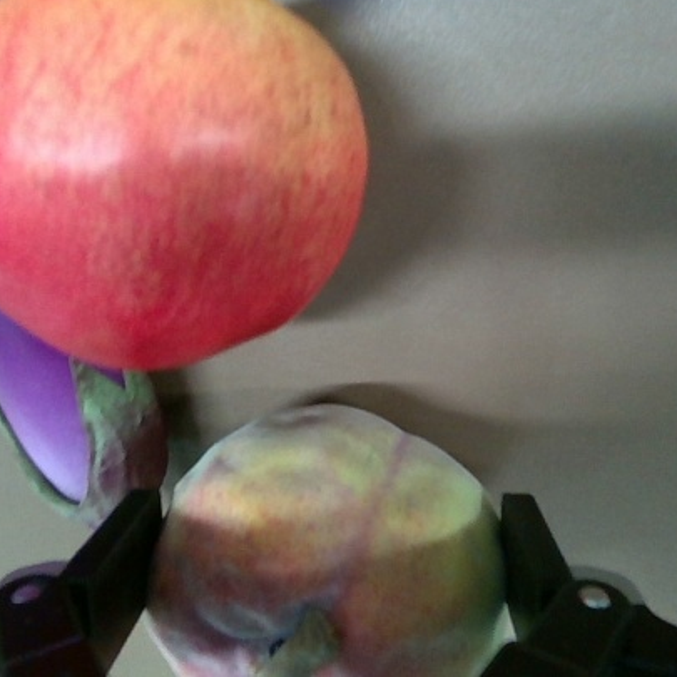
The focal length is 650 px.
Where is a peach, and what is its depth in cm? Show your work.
Pixel: (328, 540)
Edges: (161, 540), (498, 540)
Apparent size = 498 - 161 = 337 px
Real size ≈ 7.3 cm
Distance = focal length * real size / apparent size = 650 * 7.3 / 337 = 14.1 cm
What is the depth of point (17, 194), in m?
0.10
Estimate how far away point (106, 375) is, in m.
0.16
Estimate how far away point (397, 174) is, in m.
0.16
